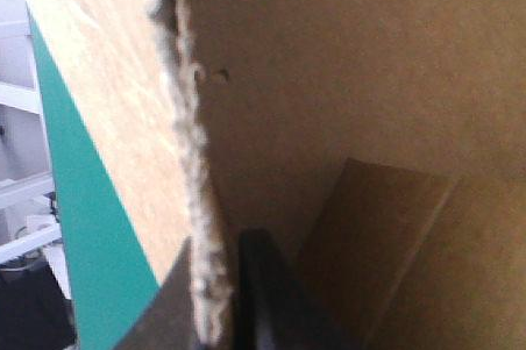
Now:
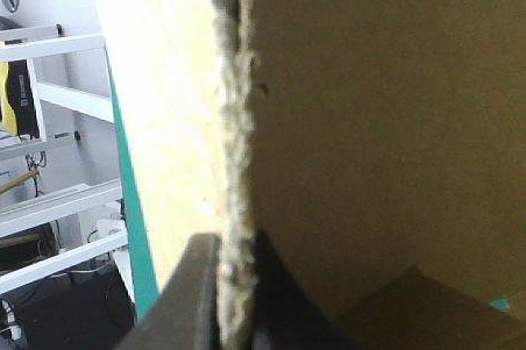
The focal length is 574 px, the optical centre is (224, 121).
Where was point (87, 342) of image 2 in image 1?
[22, 342]
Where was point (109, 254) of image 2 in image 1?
[40, 250]
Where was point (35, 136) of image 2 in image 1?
out of view
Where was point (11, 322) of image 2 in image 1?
out of view
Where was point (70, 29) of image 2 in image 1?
out of view
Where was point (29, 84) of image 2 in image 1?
out of view
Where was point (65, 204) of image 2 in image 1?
out of view
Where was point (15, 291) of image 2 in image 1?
out of view
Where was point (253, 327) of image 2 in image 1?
on the gripper
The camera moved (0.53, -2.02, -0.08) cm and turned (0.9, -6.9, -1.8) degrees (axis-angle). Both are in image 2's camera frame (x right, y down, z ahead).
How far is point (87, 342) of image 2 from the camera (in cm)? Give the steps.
Same point in image 1: (22, 342)
Lens distortion: small
Without the rotation = (22, 342) rotated by (-0.9, 6.9, 1.8) degrees = (89, 339)
Disparity in y = 339 − 342 = -3 px, too small to triangulate
Depth ≈ 223.6 cm
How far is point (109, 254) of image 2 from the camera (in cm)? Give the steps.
Same point in image 1: (40, 250)
Lens distortion: small
Without the rotation = (40, 250) rotated by (-0.9, 6.9, 1.8) degrees = (109, 251)
Disparity in y = 251 − 254 = -3 px, too small to triangulate
Depth ≈ 229.8 cm
